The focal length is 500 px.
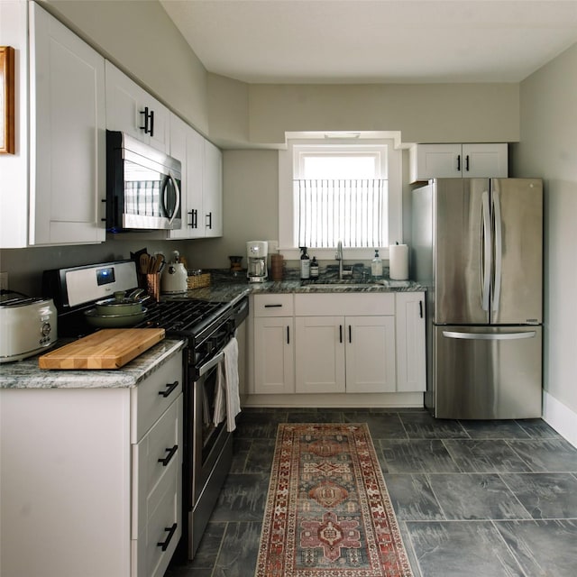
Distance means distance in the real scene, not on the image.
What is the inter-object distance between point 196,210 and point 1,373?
2.14 m

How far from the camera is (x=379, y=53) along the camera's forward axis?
3.29 metres

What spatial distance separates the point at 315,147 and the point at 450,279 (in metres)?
1.71

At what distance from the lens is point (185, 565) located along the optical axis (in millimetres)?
1964

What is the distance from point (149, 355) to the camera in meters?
1.64

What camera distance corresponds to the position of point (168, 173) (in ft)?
8.53

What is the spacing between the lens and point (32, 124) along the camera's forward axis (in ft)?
4.91

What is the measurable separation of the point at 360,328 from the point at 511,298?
3.50ft

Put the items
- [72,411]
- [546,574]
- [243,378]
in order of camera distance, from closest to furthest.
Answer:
[72,411] < [546,574] < [243,378]

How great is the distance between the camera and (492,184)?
336 centimetres

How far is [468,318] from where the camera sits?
3465 millimetres

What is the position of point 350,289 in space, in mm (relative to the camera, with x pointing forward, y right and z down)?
(3684, 456, 10)

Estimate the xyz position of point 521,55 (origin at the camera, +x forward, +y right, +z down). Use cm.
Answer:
(331, 155, -155)

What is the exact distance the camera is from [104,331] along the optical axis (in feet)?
6.07

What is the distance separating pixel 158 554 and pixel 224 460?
0.92 metres

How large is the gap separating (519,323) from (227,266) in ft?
7.75

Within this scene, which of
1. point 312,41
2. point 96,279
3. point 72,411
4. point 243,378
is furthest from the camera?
point 243,378

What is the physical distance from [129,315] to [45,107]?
2.68 feet

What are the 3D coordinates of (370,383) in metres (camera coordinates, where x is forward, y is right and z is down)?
(3.75, 0.61, 0.72)

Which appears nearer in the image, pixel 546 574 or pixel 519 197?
pixel 546 574

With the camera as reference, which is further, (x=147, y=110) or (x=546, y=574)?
(x=147, y=110)

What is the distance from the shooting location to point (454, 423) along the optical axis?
350cm
